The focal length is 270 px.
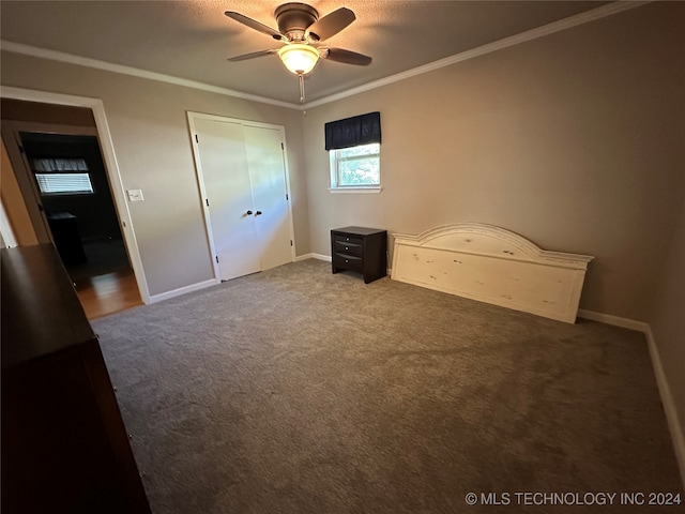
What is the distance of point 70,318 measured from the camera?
0.86 m

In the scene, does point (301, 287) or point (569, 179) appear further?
point (301, 287)

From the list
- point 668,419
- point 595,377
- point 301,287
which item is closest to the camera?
point 668,419

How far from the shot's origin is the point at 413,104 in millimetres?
3189

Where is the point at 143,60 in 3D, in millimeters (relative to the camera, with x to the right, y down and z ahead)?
(-1907, -1886, 2627)

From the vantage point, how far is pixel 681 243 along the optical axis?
5.93 feet

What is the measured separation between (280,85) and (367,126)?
119 centimetres

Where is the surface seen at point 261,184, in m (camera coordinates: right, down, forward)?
(-1.20, -1.08, 4.07)

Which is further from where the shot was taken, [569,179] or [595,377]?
[569,179]

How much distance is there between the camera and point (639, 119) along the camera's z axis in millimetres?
2055

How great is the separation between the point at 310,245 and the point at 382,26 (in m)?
3.33

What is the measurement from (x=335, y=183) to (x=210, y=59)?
217cm

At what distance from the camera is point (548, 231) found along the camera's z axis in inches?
101

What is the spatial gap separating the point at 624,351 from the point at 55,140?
10.4 meters

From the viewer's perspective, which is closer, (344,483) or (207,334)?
(344,483)

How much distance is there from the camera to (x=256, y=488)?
123cm

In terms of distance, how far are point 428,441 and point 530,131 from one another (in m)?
2.71

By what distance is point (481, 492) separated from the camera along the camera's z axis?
119cm

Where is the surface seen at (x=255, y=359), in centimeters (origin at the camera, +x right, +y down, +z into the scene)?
(-68, 79, 212)

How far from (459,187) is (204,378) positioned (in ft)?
9.85

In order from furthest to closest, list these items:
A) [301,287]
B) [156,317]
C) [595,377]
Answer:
[301,287] > [156,317] > [595,377]

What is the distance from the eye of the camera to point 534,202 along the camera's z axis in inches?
103

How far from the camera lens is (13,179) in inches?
125
